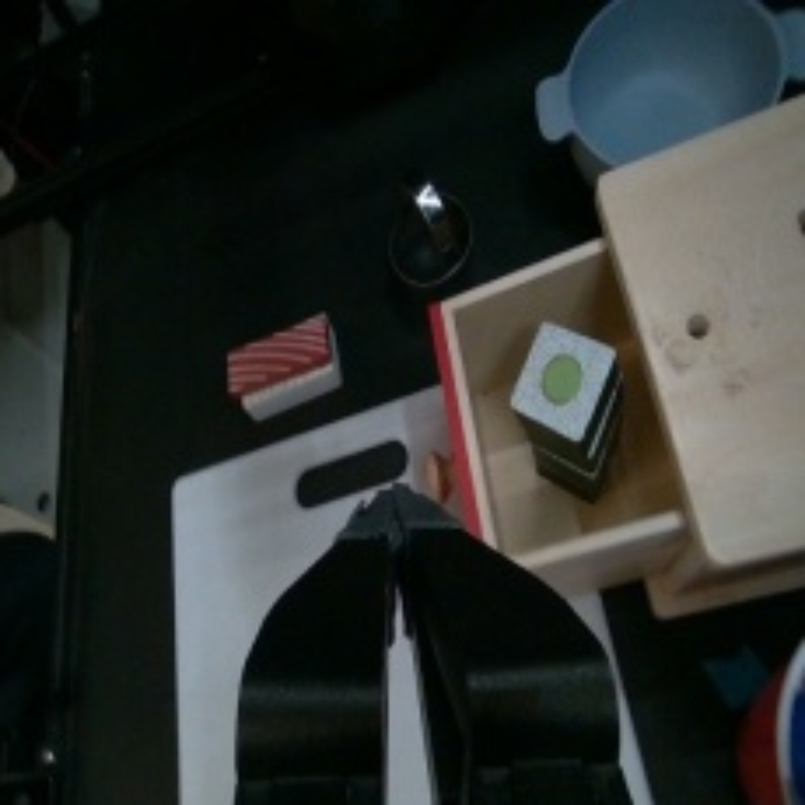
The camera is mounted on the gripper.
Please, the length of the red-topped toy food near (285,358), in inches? It comes to about 3.2 inches.
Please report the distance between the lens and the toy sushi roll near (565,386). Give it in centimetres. Roughly 26.3 centimetres from the viewpoint.
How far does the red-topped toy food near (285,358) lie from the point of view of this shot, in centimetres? Approximately 38.9 centimetres.
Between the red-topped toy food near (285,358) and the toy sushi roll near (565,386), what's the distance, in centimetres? Approximately 19.9 centimetres.
